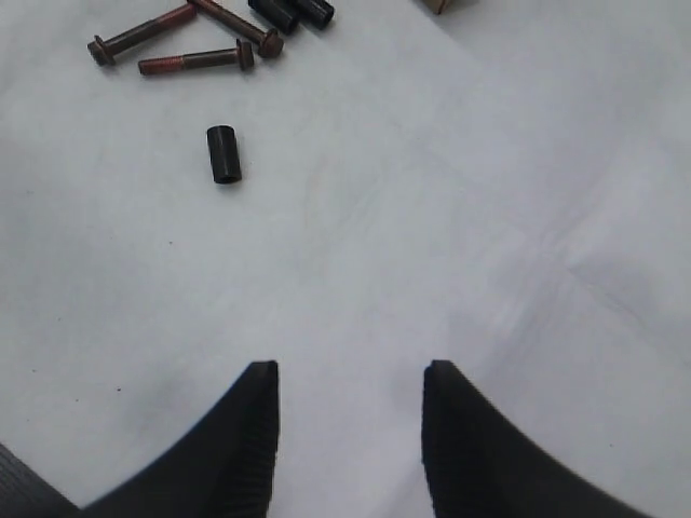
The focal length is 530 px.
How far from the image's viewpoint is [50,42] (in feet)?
1.145

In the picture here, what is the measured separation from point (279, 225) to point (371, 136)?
8.8cm

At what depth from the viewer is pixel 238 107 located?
35.6 cm

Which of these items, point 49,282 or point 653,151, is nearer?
point 49,282

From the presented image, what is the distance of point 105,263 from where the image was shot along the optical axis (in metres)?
0.328

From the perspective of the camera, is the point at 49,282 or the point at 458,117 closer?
the point at 49,282

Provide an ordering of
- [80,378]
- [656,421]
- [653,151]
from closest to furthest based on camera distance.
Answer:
[80,378], [656,421], [653,151]

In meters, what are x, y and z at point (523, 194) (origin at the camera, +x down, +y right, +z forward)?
(-0.030, 0.118, 0.368)

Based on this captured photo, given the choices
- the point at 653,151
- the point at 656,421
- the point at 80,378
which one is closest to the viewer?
the point at 80,378

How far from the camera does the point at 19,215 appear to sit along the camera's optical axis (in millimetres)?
328

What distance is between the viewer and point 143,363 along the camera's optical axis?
320 mm

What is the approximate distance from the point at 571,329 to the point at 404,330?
0.112 metres

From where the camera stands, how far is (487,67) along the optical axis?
38.2 cm

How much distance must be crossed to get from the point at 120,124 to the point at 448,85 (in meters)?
0.222

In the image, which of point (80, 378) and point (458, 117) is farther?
point (458, 117)

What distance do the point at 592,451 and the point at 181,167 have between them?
1.044 ft

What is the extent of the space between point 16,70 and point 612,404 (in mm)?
439

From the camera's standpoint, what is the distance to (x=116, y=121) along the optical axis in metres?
0.345

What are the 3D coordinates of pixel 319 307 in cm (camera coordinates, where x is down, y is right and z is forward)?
(4.4, -2.1, 33.8)

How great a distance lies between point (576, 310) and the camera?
1.168 feet

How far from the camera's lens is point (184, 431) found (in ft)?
1.035

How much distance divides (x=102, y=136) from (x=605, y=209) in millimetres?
340

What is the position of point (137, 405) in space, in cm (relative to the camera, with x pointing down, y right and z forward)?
(9.9, -12.6, 31.5)
